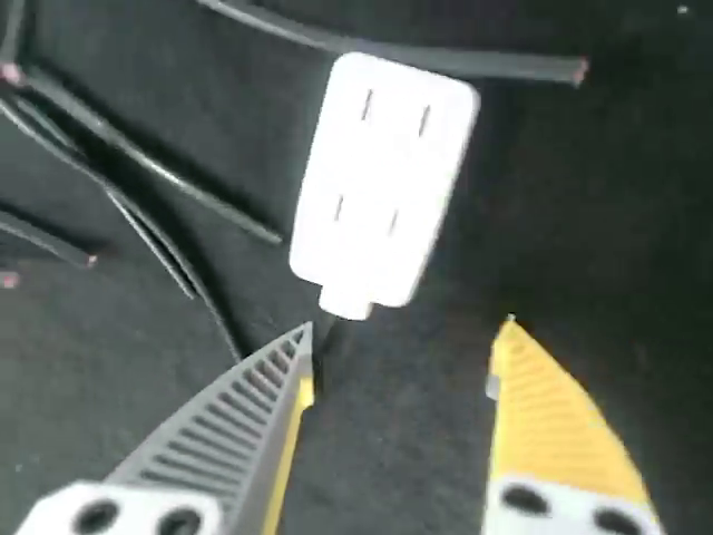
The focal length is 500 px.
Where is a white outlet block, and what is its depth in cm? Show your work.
Location: (384, 195)
Opposite edges: (341, 317), (411, 67)
Apparent size = sqrt((411 - 341)^2 + (317 - 67)^2) = 260 px
True size: about 6.1 cm
Distance = focal length * true size / apparent size = 500 * 6.1 / 260 = 11.7 cm
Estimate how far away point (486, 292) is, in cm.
12.8
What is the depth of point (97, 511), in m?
0.071
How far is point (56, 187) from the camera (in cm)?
14.6
